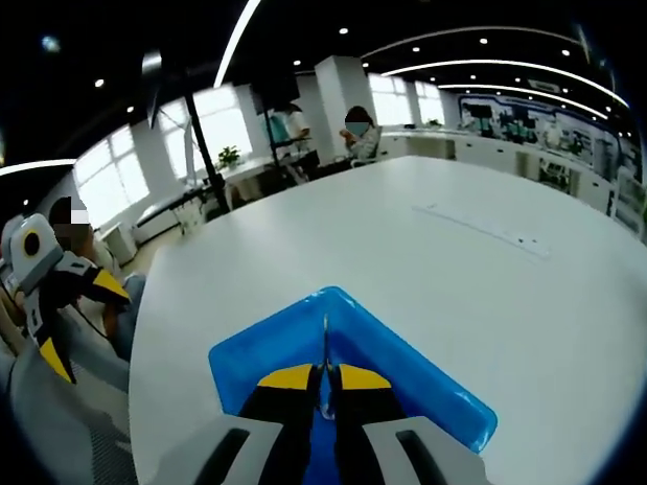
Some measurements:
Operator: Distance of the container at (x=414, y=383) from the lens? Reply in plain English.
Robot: It's 0.115 m away.
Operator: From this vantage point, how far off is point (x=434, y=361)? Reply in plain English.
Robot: Around 0.152 m.
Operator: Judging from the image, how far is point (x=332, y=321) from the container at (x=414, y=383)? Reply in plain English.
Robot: I get 0.093 m.
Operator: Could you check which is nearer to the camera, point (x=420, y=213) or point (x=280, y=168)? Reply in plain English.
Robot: The nearer one is point (x=420, y=213).
